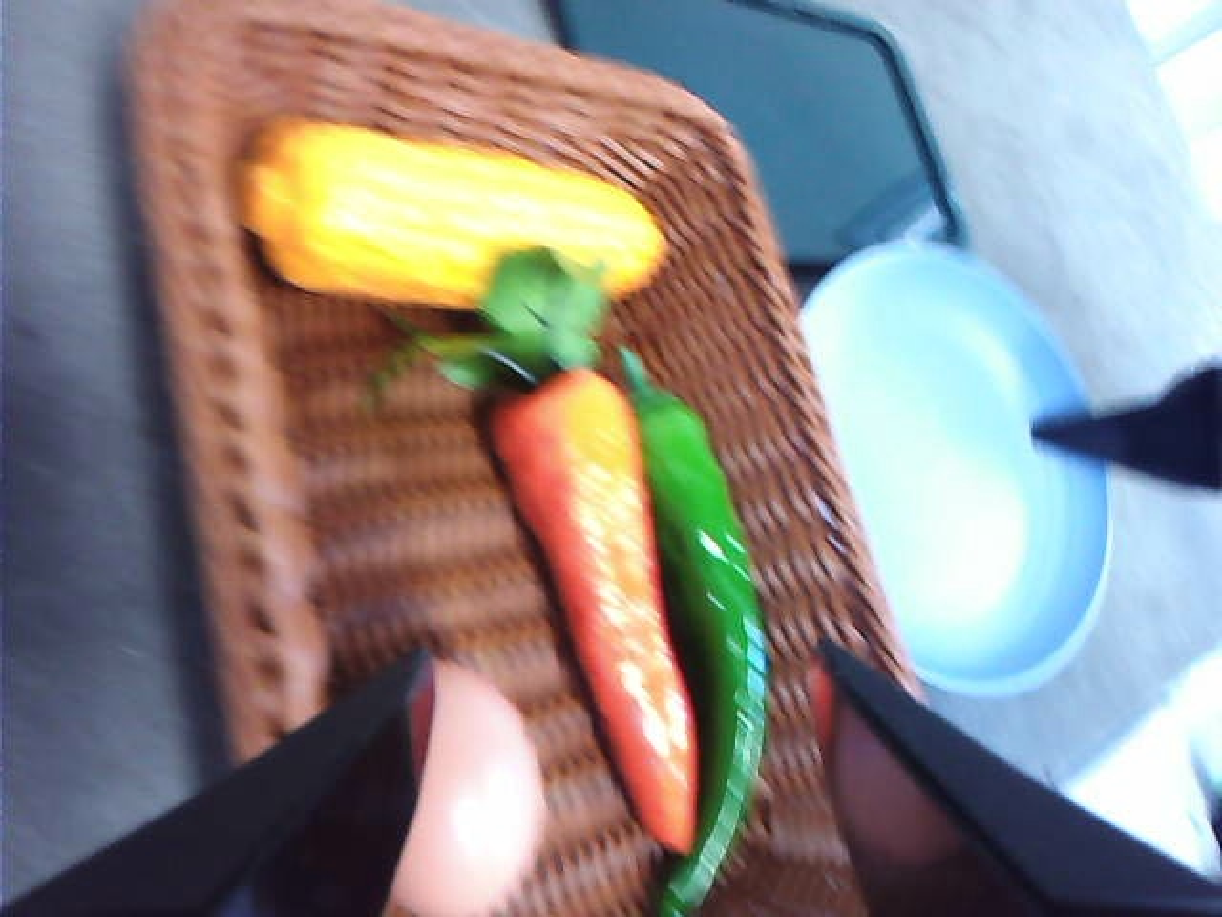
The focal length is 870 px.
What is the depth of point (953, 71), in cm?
59.1
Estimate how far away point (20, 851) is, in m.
0.185
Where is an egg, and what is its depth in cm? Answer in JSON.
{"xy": [482, 810], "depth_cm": 19.5}
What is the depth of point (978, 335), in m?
0.475
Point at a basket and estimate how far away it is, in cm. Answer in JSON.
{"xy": [363, 539], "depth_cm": 24.0}
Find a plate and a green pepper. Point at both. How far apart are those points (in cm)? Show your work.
Plate: pixel (940, 367), depth ~ 45.8 cm
Green pepper: pixel (701, 545), depth ~ 27.0 cm
Difference in the image plane ~ 15.8 cm
Depth difference = 45.8 - 27.0 = 18.8 cm
Distance = sqrt(difference in the image plane**2 + depth difference**2) = sqrt(15.8**2 + 18.8**2) = 24.6 cm
